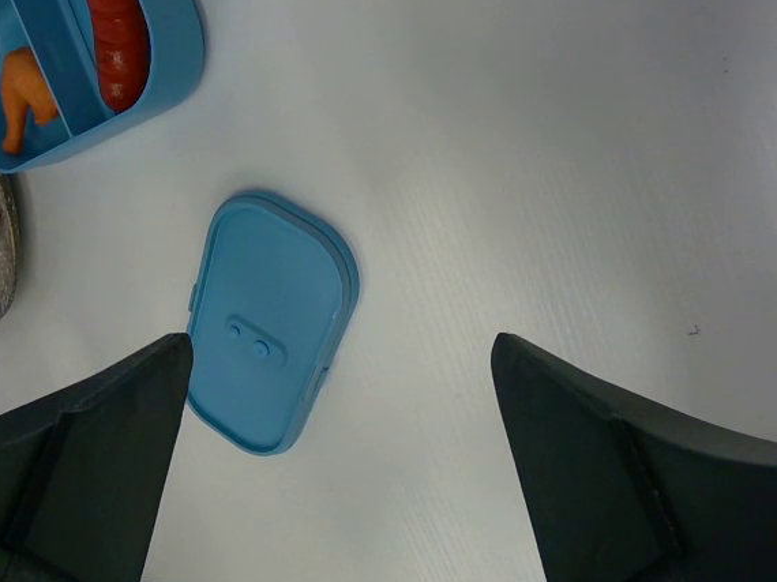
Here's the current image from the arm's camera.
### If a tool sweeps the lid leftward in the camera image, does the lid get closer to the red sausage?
Yes.

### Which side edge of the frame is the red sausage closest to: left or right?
Left.

